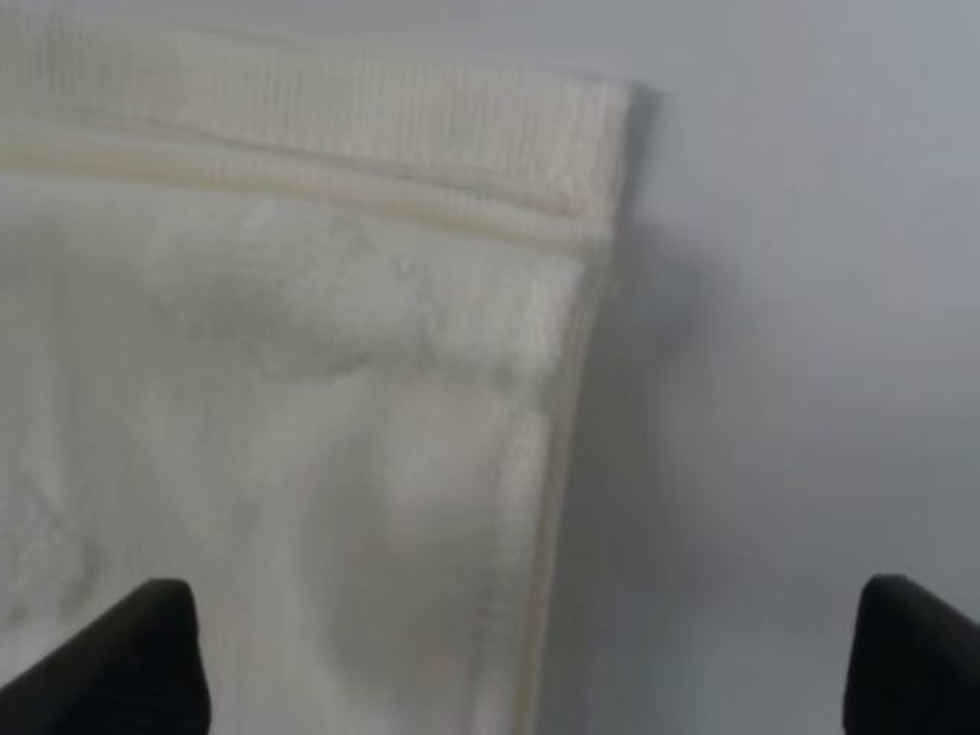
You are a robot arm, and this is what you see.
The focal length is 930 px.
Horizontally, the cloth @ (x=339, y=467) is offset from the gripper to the left.
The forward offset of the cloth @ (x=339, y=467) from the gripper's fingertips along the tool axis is 4cm.
